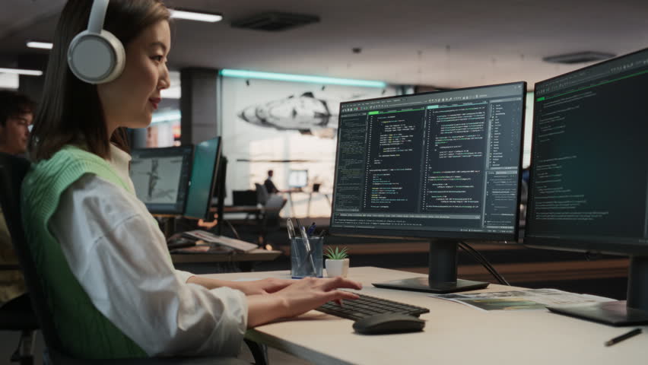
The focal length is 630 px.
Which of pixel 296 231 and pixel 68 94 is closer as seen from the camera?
pixel 68 94

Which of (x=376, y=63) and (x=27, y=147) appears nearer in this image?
(x=27, y=147)

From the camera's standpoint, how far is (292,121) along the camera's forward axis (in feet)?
47.2

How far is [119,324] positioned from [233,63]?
11.8 m

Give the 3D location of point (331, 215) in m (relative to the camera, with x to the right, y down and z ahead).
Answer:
(0.02, 0.10, 1.92)

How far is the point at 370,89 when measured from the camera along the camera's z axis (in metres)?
15.0

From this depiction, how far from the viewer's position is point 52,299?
3.35ft

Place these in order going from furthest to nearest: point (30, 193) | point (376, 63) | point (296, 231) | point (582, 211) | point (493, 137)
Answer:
1. point (376, 63)
2. point (296, 231)
3. point (493, 137)
4. point (582, 211)
5. point (30, 193)

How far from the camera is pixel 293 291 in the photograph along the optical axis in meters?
1.27

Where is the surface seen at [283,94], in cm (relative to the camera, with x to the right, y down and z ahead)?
(-91, -196, 1412)

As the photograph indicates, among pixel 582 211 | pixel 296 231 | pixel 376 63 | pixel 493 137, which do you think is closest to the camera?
pixel 582 211

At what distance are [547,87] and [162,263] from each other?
981 millimetres

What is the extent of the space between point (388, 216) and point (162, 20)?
872mm

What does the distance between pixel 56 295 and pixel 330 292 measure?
0.51 meters

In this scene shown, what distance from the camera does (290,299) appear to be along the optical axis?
1.24 meters

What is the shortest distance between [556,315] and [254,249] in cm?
204

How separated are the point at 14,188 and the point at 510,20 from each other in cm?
893

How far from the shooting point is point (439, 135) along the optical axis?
5.58ft

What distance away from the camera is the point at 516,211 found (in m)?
1.55

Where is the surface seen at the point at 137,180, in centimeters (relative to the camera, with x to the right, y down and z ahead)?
(-113, -1, 383)

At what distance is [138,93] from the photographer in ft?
3.87

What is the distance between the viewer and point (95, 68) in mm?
1036

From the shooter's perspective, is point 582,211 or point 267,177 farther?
point 267,177
